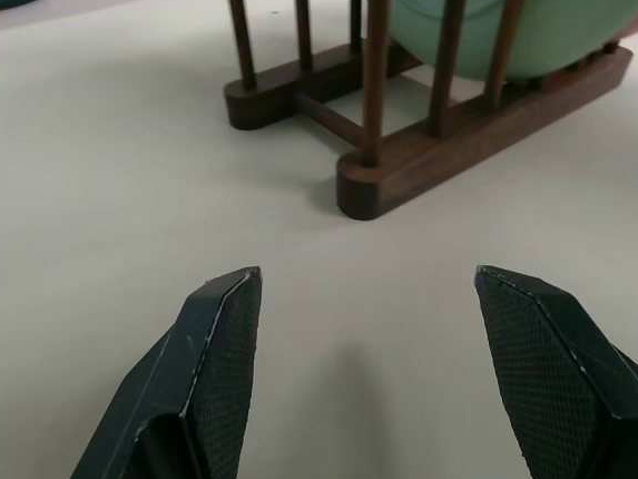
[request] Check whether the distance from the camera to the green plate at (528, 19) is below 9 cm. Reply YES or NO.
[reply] NO
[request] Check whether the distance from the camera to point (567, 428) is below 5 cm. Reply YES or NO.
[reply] NO
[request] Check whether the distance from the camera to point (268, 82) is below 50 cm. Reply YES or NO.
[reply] YES
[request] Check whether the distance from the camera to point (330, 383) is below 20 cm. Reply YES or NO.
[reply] YES
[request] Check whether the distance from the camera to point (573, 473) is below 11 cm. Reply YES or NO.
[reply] YES
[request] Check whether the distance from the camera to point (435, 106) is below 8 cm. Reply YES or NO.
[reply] NO
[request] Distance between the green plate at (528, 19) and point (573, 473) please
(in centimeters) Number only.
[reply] 17.6
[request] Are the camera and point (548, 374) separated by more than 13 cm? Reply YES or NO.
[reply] NO
